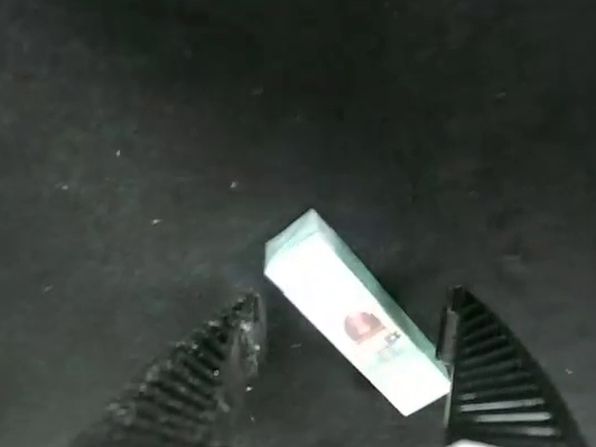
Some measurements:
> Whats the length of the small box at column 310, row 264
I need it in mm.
It comes to about 65 millimeters.
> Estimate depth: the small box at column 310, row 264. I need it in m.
0.125 meters, roughly.
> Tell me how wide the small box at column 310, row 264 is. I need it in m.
It measures about 0.019 meters.
